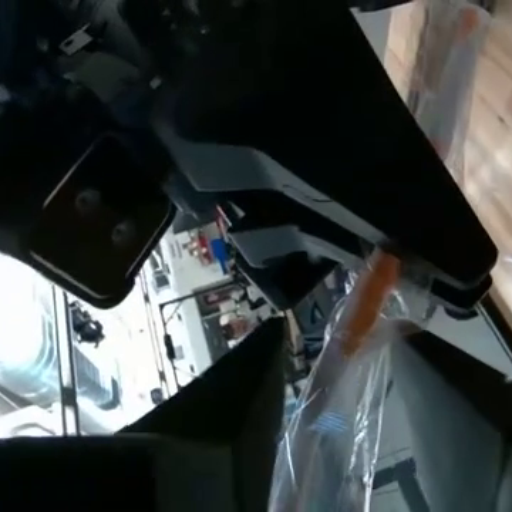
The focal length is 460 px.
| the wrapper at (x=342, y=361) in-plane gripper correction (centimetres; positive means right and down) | -0.3, 0.1 |
